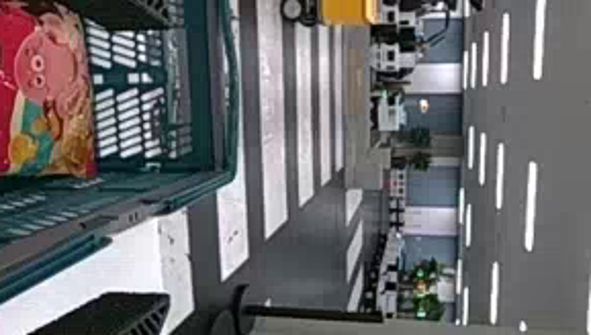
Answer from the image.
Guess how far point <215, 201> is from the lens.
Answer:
246.5 centimeters
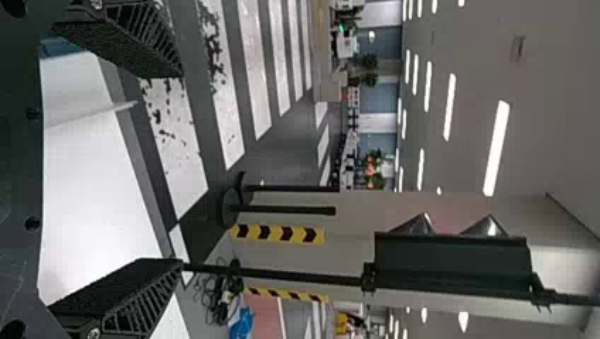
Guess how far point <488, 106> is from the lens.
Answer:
398.2 centimeters
